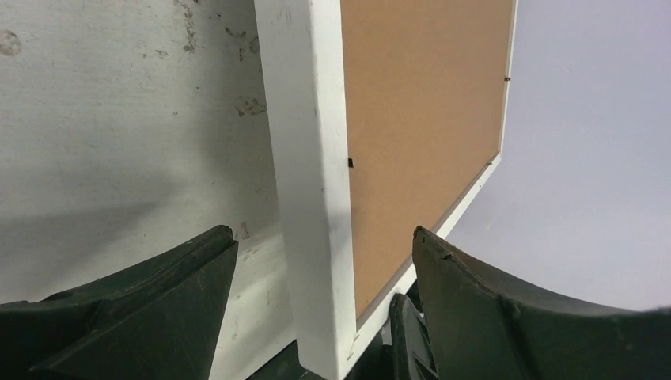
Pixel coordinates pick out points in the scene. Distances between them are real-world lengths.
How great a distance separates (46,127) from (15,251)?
0.045 m

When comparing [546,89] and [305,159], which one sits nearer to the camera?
[305,159]

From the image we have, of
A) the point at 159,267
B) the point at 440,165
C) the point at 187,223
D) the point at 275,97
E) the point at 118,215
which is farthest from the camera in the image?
the point at 440,165

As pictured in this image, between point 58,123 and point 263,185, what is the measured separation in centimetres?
11.6

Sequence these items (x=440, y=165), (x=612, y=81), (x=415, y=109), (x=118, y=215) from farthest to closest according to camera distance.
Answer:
(x=612, y=81)
(x=440, y=165)
(x=415, y=109)
(x=118, y=215)

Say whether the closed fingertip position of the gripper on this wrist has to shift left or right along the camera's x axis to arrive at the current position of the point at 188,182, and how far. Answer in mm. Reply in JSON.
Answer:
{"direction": "left", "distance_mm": 67}

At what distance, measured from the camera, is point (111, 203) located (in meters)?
0.142

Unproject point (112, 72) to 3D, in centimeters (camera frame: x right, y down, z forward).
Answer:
(-8.2, -4.5, 12.5)

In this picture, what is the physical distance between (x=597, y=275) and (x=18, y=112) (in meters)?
0.875

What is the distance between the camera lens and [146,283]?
84 millimetres

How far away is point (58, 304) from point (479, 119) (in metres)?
0.359

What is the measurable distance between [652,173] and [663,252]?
0.147m

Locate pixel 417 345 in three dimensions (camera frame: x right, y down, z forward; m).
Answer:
(0.054, 0.097, 0.220)

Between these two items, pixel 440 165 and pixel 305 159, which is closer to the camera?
pixel 305 159

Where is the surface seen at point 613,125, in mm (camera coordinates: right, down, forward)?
(521, -128, 629)

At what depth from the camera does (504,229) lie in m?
0.763

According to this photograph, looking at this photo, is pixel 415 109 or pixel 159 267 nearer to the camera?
pixel 159 267

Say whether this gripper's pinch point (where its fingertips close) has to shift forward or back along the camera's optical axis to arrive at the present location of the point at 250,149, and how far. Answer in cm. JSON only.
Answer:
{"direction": "forward", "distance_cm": 4.9}

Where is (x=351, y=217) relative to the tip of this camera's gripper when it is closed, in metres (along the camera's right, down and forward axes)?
(0.013, -0.006, 0.009)

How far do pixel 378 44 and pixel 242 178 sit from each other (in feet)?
0.344

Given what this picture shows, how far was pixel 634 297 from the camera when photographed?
2.148 feet

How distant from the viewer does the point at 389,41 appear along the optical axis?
17.3 centimetres

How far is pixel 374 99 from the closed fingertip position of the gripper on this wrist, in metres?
0.070

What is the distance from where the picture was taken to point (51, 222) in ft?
0.409

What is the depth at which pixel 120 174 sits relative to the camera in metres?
0.140

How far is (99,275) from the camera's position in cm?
14.7

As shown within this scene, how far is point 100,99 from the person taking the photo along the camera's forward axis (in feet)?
0.409
